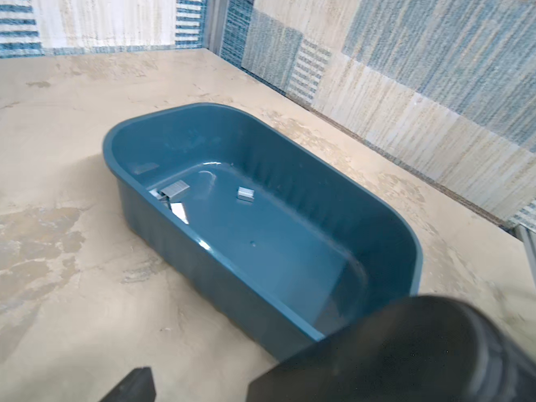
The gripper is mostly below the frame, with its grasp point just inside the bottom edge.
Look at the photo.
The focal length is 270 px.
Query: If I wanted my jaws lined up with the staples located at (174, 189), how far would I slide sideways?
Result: Probably 0.084 m left.
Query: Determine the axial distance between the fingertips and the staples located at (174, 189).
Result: 0.194 m.
